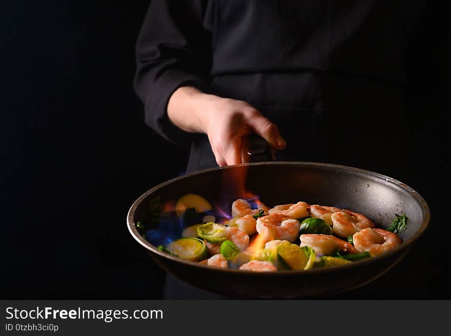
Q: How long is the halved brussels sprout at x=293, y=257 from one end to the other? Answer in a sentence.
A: Tip to tip, the halved brussels sprout at x=293, y=257 measures about 3.8 cm.
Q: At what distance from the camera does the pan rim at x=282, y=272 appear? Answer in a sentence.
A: Seen from the camera, the pan rim at x=282, y=272 lies at a depth of 55.3 cm.
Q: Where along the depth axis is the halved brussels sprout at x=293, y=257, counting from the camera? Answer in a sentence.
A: The image puts the halved brussels sprout at x=293, y=257 at a depth of 61.7 cm.
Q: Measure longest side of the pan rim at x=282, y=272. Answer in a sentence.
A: In real life, the pan rim at x=282, y=272 is about 25.4 cm long.
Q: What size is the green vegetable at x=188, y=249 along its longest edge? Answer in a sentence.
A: The longest side of the green vegetable at x=188, y=249 is approximately 4.6 cm.
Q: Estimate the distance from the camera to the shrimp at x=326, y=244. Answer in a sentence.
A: The distance between the lens and the shrimp at x=326, y=244 is 64.4 cm.
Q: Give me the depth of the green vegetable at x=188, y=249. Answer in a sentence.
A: The green vegetable at x=188, y=249 lies at roughly 66.7 cm from the camera.
